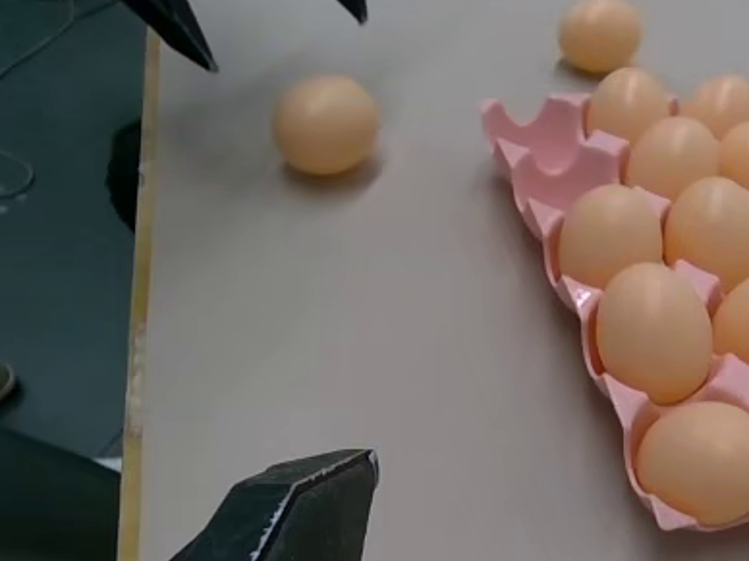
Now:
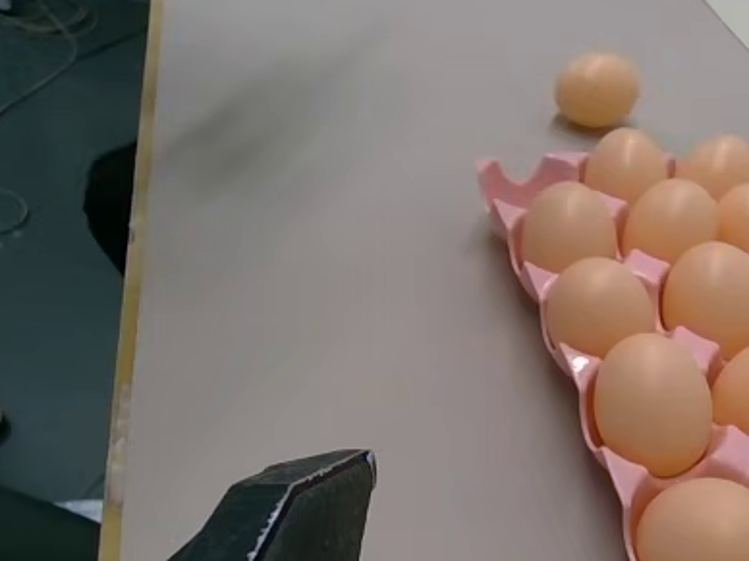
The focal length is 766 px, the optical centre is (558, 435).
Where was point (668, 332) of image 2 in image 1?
[669, 265]
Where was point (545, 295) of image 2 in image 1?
[548, 232]
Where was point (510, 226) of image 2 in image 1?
[514, 165]
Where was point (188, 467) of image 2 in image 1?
[205, 398]
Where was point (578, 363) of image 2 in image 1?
[580, 295]
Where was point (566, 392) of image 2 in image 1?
[569, 323]
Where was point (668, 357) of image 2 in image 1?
[669, 289]
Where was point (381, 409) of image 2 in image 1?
[390, 344]
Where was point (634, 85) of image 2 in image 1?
[636, 28]
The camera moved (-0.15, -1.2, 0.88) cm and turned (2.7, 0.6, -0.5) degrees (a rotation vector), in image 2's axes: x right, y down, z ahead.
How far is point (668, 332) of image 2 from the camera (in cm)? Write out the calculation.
In image 1: (669, 265)
Lens distortion: small
With the camera's turn undone = (669, 265) rotated by (-2.7, -0.6, 0.5) degrees = (661, 304)
Disparity in y = 304 - 332 = -28 px
Pixels from centre = 304 - 435 = -131 px
Depth = (focal length · move down - pixels from centre · move ahead) / disparity = (766 · (-1.2) - (-131) · 0.88) / (-28) = (-919.2 - (-115.28)) / (-28) = -803.92 / (-28) = 28.7 cm
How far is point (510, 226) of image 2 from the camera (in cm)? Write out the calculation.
In image 1: (514, 165)
Lens distortion: small
With the camera's turn undone = (514, 165) rotated by (-2.7, -0.6, 0.5) degrees = (509, 204)
Disparity in y = 204 - 226 = -22 px
Pixels from centre = 204 - 435 = -231 px
Depth = (focal length · move down - pixels from centre · move ahead) / disparity = (766 · (-1.2) - (-231) · 0.88) / (-22) = (-919.2 - (-203.28)) / (-22) = -715.92 / (-22) = 32.5 cm
